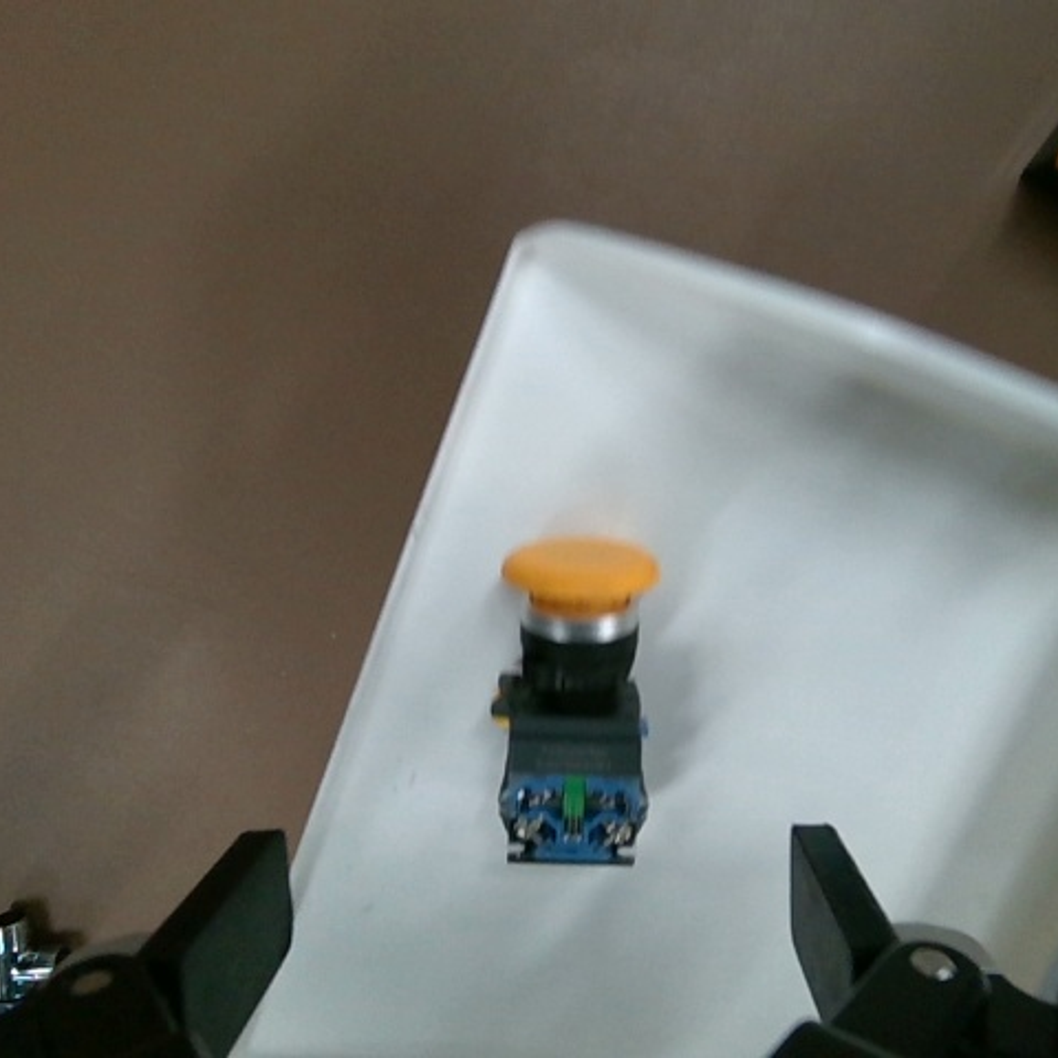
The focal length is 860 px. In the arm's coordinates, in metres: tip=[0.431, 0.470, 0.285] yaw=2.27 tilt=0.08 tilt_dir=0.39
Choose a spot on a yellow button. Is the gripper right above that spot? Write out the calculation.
Yellow button: pixel (574, 706)
Where the gripper would land: (566, 660)
Offset right in the picture ≈ 0.002 m
Offset up in the picture ≈ -0.016 m
Picture right, in the arm's axes = (cos(yaw), sin(yaw)) = (cos(2.27), sin(2.27)) = (-0.644, 0.765)
Picture up, in the arm's axes = (-sin(yaw), cos(yaw)) = (-0.765, -0.644)
Move = offset right * picture right + offset up * picture up = 0.002 * (-0.644, 0.765) + (-0.016) * (-0.765, -0.644) = (0.011, 0.012) m
Goal = tip + move = (0.431, 0.470) + (0.011, 0.012) = (0.442, 0.482) m
Distance to move = sqrt(0.011^2 + 0.012^2) = 0.016 m
Lined up (within 0.02 m)? 0.016 < 0.02, so yes
